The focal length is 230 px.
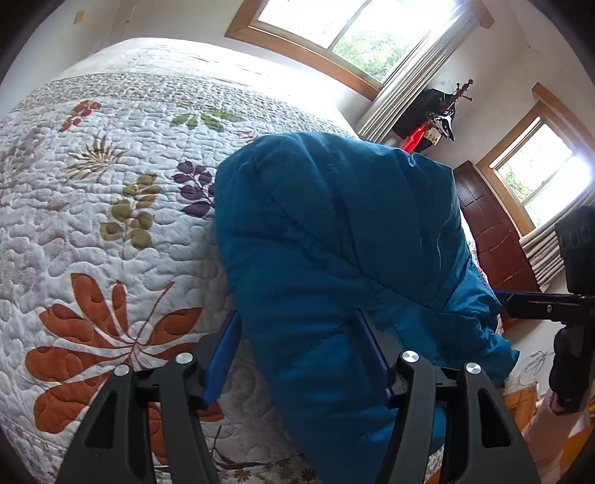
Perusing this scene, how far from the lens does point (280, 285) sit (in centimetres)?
12.9

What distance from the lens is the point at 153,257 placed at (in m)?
0.165

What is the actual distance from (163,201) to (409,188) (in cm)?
21.5

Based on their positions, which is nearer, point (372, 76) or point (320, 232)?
point (320, 232)

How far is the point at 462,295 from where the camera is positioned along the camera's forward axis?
0.405 feet

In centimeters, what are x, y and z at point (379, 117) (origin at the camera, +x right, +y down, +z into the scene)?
(77.2, -126.8, 176.7)

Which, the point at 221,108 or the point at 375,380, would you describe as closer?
the point at 375,380

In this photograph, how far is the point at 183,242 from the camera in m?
0.186

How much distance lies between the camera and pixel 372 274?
0.129m

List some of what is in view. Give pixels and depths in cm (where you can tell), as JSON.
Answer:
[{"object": "coat rack", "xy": [446, 111], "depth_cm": 160.3}, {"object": "quilt", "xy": [111, 224], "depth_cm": 15.5}, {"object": "jacket", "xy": [334, 230], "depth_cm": 13.1}, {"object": "brown wooden door", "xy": [495, 238]}]

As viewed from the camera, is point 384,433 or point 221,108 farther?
point 221,108

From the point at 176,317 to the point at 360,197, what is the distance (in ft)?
0.508

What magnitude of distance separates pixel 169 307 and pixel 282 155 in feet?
0.450

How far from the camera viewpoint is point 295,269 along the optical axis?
132 millimetres

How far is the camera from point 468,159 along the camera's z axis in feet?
6.303

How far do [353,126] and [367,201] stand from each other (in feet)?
7.441

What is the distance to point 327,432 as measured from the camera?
9.4 centimetres

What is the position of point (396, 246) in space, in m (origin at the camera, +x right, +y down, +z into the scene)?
(0.059, -0.004, 0.126)
